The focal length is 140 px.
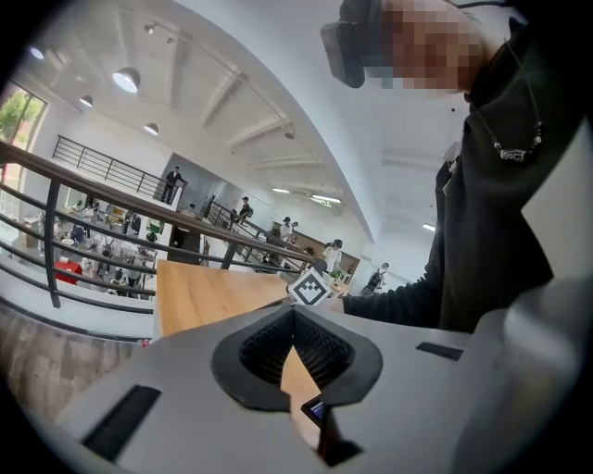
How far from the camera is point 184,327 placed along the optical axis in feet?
1.150

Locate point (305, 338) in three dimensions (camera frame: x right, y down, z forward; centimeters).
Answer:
(0.7, 6.7, 8.6)

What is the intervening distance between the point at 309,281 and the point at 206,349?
24.2 centimetres

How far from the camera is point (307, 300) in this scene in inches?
10.78

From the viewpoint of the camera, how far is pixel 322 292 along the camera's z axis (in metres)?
0.277

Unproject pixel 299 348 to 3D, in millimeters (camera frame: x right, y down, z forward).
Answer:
(3, 81, 91)

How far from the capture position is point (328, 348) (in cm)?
6.9

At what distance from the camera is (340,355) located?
61mm

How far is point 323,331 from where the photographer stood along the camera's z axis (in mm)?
72

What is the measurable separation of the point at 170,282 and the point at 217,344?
2.202 feet

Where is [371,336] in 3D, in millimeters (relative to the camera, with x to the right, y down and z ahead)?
(40, 50, 60)

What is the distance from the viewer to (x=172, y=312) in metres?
0.369

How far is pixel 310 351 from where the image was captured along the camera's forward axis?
0.081 meters

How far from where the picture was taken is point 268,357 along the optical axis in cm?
7.4

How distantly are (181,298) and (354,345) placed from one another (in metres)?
0.650

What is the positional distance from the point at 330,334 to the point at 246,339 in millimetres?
45

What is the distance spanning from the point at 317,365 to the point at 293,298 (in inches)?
8.21
